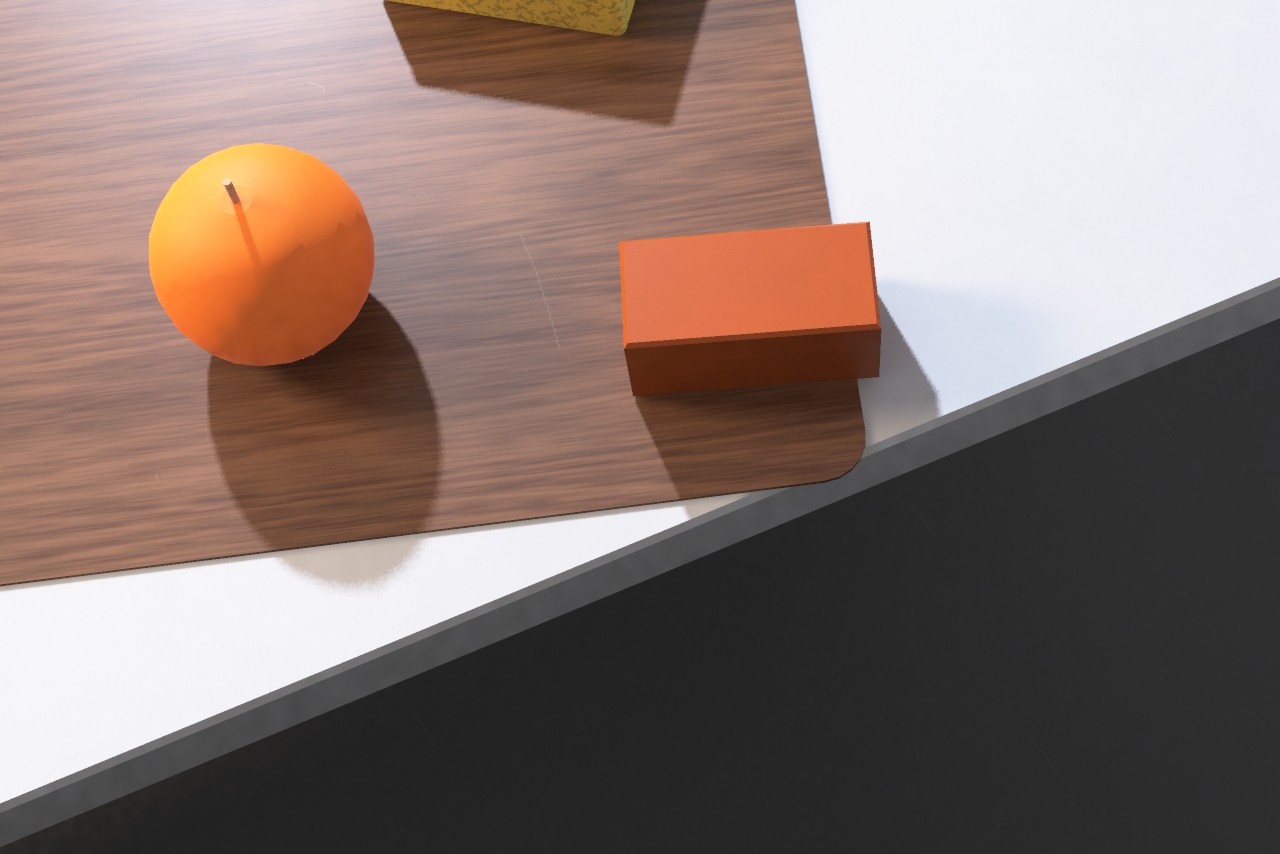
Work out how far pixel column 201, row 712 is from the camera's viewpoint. 60.1 cm
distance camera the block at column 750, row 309 60.5 cm
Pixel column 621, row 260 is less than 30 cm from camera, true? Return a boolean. false
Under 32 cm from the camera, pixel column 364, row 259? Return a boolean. false
